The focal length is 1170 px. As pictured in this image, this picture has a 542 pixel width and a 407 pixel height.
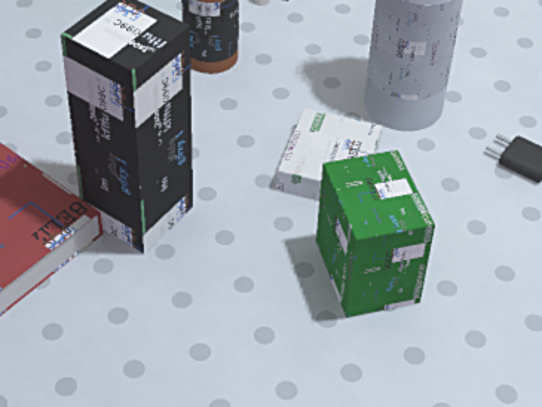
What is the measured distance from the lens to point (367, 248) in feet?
2.903

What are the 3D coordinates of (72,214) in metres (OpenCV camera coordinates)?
(-0.166, 0.009, 0.971)

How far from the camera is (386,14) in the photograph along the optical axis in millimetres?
1008

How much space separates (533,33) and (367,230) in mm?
422

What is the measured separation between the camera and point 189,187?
995 mm

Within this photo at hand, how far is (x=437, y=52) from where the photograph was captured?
3.366 feet

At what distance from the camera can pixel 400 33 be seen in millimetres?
1010

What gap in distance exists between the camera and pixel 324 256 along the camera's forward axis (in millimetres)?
977

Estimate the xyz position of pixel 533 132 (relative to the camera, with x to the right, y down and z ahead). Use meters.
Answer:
(0.247, -0.066, 1.097)

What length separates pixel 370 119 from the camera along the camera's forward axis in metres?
1.102

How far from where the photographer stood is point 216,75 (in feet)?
3.732
